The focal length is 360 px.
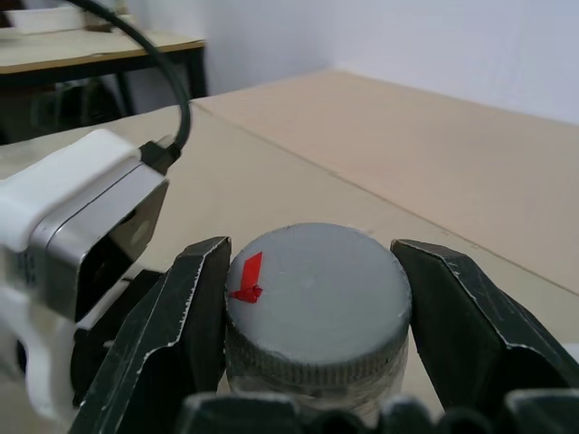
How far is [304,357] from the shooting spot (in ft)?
0.23

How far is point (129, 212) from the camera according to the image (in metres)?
0.10

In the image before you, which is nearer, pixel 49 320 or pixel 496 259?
pixel 49 320

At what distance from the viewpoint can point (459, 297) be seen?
0.07 m

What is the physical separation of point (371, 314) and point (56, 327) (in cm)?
9.6

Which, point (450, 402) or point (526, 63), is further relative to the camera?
point (526, 63)

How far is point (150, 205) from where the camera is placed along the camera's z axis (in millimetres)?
115

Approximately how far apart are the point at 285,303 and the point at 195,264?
0.02 metres

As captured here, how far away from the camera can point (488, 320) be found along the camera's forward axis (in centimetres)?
6.1

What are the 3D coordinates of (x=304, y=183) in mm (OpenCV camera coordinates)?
(23, -39, 414)

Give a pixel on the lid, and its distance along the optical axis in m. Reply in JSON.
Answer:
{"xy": [317, 303], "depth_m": 0.081}

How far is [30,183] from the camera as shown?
0.287 ft

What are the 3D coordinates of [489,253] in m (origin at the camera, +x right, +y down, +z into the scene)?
(0.176, 0.032, 0.304)

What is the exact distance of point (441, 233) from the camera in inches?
12.92

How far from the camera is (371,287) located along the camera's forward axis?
0.08 meters

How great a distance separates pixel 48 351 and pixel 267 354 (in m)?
0.08

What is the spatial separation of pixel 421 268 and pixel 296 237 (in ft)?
0.11

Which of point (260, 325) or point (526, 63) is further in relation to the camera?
point (526, 63)
